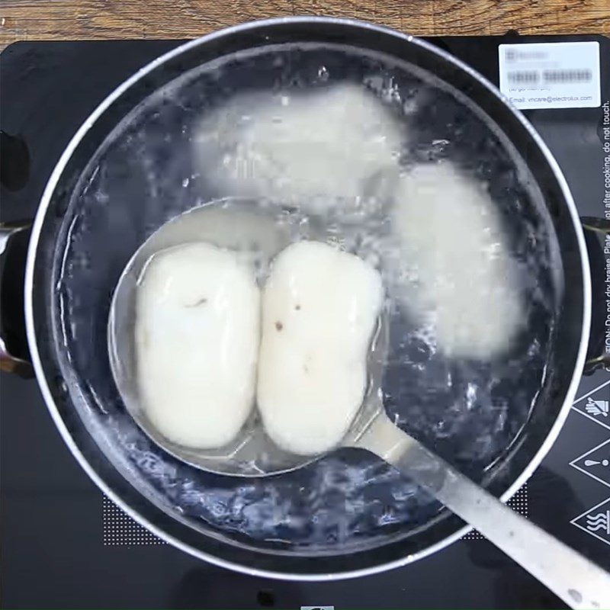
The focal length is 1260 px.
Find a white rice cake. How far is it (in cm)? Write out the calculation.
Location: (315, 344)
Endpoints: (301, 454), (327, 245)
Size in pixels = sqrt((327 - 301)**2 + (454 - 245)**2) = 211 px
Real size ~ 8.8 cm
Distance from the camera = focal length * real size / size in pixels = 1260 * 8.8 / 211 = 52.5 cm
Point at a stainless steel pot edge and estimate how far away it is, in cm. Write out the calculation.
Location: (39, 364)
Endpoints: (27, 261), (588, 341)
Size in pixels = sqrt((588 - 27)**2 + (341 - 261)**2) = 567 px
Real size ~ 23.8 cm
Distance from the camera = focal length * real size / size in pixels = 1260 * 23.8 / 567 = 52.9 cm
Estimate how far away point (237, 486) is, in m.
0.559
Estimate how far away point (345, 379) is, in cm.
52.8
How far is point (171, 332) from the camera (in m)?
0.524
